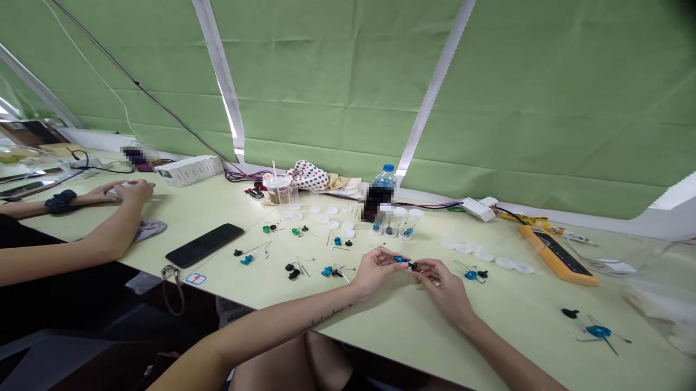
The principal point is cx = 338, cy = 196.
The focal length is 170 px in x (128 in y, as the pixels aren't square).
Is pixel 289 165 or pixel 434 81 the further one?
pixel 289 165

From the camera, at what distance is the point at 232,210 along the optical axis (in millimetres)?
603

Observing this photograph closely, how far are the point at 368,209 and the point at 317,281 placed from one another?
0.282 meters

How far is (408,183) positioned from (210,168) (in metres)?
0.930

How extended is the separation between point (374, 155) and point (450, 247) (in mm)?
463

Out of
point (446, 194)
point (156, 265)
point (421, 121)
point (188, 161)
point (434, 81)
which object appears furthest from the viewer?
point (188, 161)

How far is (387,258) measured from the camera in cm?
37.3

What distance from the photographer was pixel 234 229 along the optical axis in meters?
0.504

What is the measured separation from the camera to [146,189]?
592 mm

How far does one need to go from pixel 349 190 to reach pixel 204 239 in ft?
1.712

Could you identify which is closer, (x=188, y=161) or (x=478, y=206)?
(x=478, y=206)

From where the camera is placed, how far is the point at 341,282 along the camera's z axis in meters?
0.380

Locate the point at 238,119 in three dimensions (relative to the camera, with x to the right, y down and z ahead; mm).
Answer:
(-448, -456, 771)

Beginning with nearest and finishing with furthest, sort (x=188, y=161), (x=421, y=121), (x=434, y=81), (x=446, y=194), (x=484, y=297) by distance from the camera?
(x=484, y=297) < (x=434, y=81) < (x=421, y=121) < (x=446, y=194) < (x=188, y=161)

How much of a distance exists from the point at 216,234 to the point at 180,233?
0.105 metres

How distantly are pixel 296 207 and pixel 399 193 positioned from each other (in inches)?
16.18

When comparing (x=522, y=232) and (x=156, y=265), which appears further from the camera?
(x=522, y=232)

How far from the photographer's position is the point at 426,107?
526mm

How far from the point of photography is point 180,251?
0.430 metres

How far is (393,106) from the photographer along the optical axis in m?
0.555

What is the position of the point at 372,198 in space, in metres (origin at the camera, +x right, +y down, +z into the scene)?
(0.105, 0.007, 0.527)

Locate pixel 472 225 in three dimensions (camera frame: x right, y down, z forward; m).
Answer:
(0.455, 0.129, 0.586)

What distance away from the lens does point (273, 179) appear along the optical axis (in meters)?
0.625
